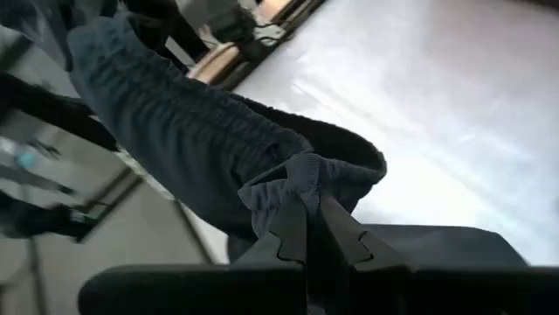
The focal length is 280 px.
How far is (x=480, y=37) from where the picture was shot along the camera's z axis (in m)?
0.503

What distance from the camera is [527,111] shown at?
0.426 meters

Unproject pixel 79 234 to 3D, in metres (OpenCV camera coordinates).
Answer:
(-0.491, 0.183, 0.682)

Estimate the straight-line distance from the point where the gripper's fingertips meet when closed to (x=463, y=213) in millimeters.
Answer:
393

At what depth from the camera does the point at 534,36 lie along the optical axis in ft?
1.534

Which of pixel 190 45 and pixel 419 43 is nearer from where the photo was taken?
pixel 419 43

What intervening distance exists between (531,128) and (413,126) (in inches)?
6.29

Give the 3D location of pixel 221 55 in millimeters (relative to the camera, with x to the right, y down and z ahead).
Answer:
(-153, -261, 717)

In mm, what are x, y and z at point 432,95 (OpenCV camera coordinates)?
(265, -110, 494)

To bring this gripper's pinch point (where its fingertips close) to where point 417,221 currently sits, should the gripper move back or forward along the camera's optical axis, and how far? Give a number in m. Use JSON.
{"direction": "forward", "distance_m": 0.316}

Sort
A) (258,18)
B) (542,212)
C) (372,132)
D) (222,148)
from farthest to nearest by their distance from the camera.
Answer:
1. (258,18)
2. (372,132)
3. (542,212)
4. (222,148)

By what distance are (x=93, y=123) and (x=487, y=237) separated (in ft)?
2.304

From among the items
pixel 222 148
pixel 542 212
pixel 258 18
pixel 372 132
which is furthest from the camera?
pixel 258 18

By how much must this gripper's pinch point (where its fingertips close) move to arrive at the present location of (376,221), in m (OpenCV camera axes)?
(0.140, 0.081, 0.339)

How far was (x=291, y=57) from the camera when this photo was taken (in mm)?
665

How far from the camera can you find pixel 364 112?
0.535 metres

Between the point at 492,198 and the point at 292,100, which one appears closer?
the point at 492,198

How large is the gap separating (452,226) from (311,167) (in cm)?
38.3

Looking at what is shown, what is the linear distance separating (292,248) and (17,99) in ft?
1.965

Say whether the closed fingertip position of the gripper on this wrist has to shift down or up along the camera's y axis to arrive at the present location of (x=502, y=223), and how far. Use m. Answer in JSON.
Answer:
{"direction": "down", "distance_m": 0.070}

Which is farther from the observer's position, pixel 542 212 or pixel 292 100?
pixel 292 100

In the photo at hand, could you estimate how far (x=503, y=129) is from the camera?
0.428m

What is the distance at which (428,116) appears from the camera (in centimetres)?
48.3

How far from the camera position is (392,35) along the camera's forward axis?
0.578 metres

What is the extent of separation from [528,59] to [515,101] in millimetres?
82

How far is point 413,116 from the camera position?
0.493m
